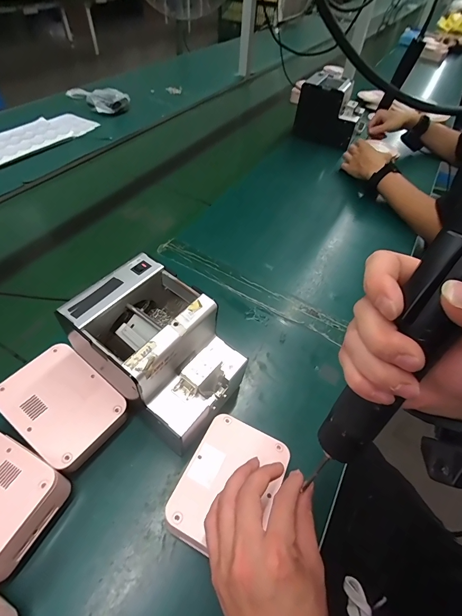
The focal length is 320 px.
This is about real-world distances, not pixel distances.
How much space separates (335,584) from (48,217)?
3.059 ft

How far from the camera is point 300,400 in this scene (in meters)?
0.447

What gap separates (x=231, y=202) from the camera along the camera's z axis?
772mm

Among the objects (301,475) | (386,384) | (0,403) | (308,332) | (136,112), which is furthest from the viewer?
(136,112)

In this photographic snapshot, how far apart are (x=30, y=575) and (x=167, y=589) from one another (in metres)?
0.137

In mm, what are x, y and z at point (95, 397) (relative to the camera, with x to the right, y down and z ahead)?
(-160, 106, 376)

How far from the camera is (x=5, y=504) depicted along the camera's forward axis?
11.78 inches

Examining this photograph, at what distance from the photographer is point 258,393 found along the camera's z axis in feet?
1.481

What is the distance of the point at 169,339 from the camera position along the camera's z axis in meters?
0.326

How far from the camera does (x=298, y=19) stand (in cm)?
204.7

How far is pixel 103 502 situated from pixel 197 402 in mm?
156

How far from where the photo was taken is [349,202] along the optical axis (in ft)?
2.671

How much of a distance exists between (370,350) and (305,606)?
0.593ft

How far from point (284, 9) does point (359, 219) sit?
82.48 inches

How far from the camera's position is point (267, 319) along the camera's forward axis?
0.536 metres

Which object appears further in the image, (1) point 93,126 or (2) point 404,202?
(1) point 93,126

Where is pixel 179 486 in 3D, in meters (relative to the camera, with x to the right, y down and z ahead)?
(-0.053, 0.185, 0.327)

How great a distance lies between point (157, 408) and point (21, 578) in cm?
20.5

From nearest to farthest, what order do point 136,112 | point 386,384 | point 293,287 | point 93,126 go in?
point 386,384
point 293,287
point 93,126
point 136,112

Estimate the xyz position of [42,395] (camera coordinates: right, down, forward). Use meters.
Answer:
(-0.218, 0.102, 0.366)

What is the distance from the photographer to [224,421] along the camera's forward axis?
380 millimetres

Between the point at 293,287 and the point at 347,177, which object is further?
the point at 347,177
